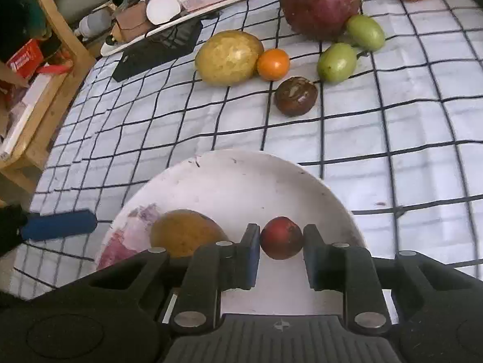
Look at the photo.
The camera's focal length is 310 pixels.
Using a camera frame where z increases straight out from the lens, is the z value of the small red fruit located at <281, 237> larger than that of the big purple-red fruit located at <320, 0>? No.
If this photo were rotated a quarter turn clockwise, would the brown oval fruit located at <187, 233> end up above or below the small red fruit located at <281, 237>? Above.
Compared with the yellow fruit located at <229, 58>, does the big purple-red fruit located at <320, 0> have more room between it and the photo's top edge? No.
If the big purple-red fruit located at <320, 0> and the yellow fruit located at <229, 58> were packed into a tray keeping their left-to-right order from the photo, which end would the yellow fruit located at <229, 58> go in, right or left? Left.
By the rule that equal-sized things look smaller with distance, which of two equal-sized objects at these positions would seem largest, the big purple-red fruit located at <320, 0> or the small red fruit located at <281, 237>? The small red fruit.
